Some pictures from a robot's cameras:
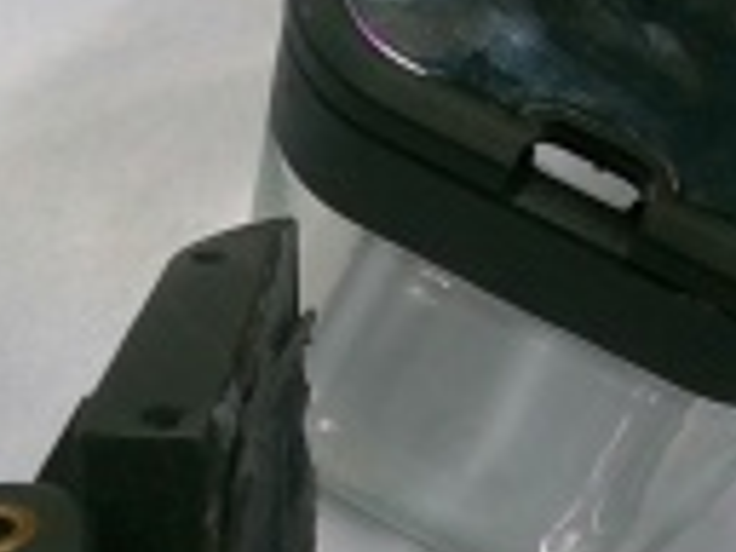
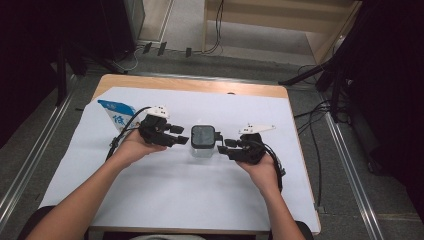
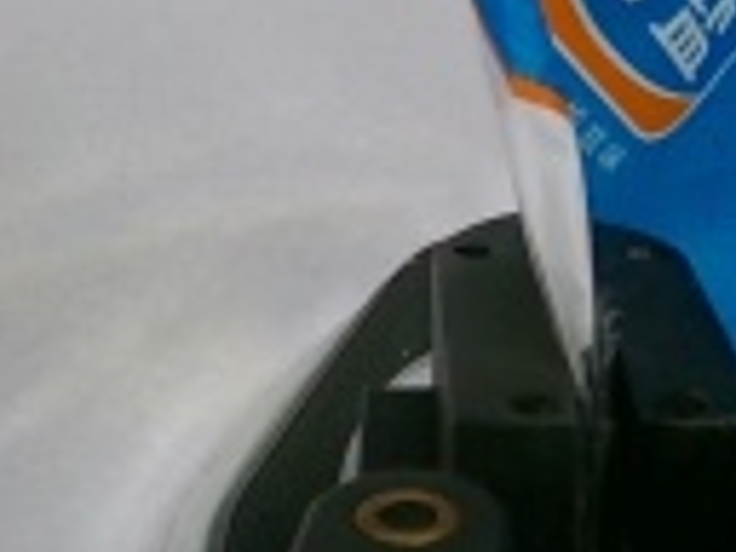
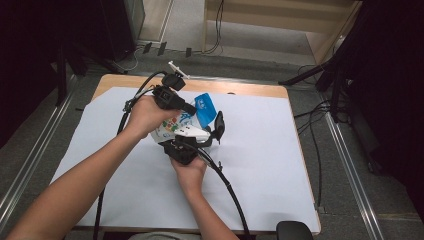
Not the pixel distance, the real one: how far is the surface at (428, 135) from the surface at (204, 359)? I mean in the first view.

Roughly 47 mm.

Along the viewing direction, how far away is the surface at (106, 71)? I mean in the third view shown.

Roughly 273 mm from the viewpoint.

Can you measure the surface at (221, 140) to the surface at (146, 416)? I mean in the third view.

The distance is about 64 mm.

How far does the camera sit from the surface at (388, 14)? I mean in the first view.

The camera is 131 mm from the surface at (388, 14).

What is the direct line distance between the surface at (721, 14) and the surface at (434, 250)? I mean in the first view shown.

~45 mm

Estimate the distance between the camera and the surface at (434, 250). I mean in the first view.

129 mm or so.

